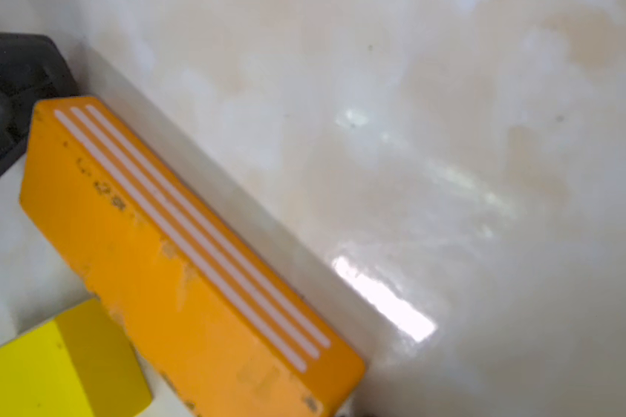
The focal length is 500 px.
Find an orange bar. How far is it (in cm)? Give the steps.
Position in the image: (252, 359)
Edges: (125, 329), (228, 227)
Size in the image = √((228 − 125)² + (329 − 227)²) = 145 px
Real size ≈ 2.7 cm
Distance from the camera = focal length × real size / size in the image = 500 × 2.7 / 145 = 9.3 cm
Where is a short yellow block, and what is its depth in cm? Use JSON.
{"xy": [59, 386], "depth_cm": 12.3}
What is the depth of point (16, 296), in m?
0.158
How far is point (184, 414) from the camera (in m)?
0.126
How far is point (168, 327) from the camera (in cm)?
9.4
